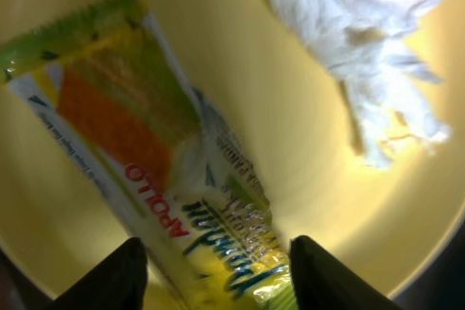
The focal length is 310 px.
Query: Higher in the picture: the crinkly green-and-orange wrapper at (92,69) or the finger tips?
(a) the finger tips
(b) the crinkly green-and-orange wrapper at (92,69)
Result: b
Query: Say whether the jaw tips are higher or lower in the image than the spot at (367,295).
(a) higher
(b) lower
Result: a
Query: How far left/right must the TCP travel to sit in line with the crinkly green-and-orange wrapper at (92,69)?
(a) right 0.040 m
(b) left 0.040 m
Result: b
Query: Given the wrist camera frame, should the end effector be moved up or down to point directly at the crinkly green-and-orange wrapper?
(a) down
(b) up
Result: b
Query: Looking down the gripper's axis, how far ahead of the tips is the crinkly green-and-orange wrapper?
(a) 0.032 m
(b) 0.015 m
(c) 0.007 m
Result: a
